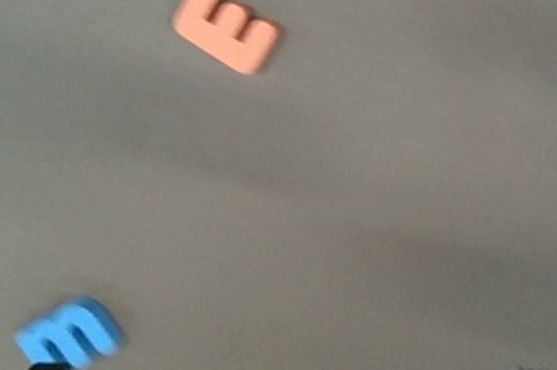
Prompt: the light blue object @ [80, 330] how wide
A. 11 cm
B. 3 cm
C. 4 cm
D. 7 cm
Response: B

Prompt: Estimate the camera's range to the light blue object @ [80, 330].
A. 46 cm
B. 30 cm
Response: B

